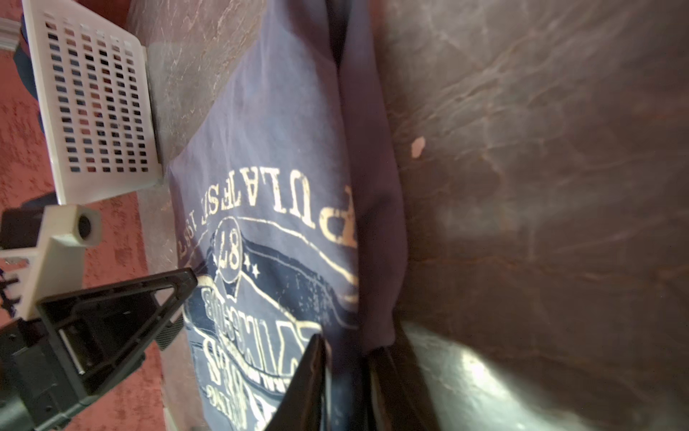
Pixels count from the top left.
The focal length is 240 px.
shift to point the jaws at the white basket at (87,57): left 304 millimeters; up 111 millimeters
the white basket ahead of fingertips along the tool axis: 282 millimeters
